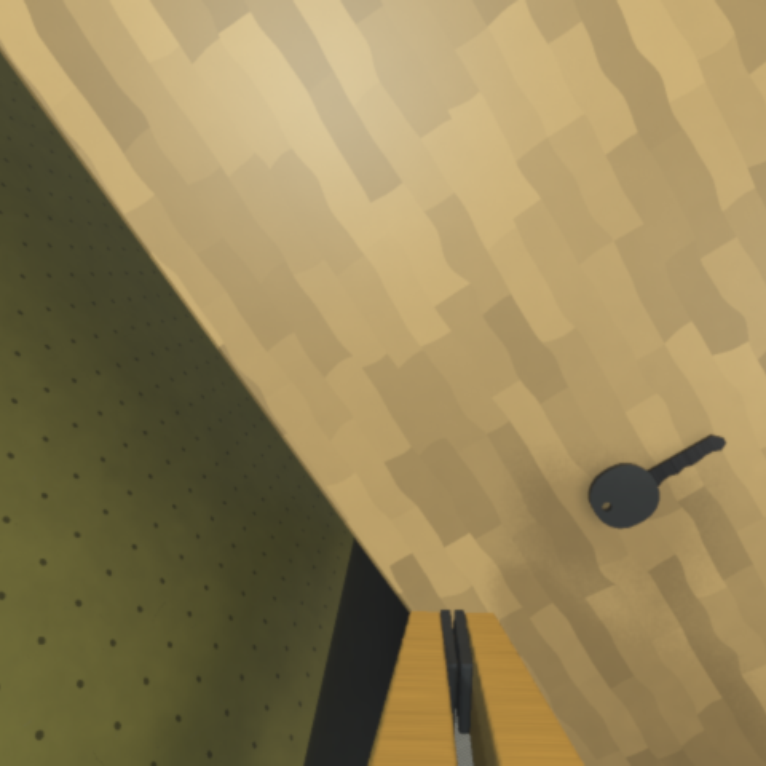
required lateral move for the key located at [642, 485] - Right.
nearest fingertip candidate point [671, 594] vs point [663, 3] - Point [671, 594].
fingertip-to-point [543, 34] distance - 19.1 centimeters.
